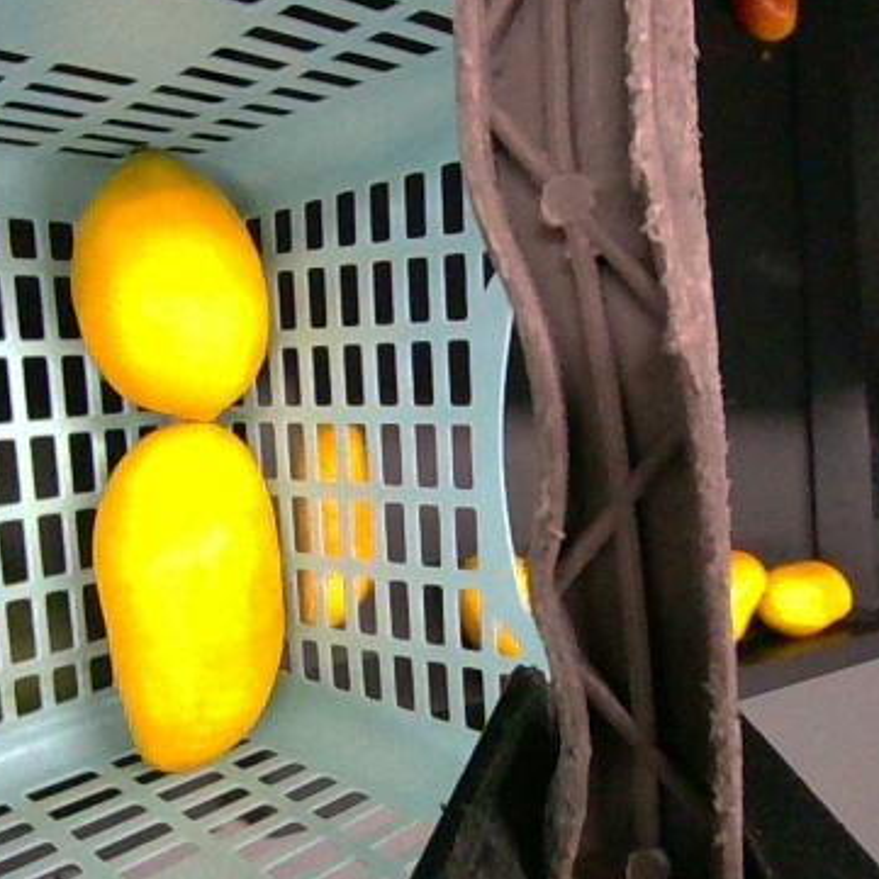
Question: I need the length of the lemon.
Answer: 81 millimeters.

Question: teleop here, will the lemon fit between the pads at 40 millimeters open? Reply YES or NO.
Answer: NO.

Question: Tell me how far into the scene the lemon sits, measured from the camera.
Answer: 284 millimeters.

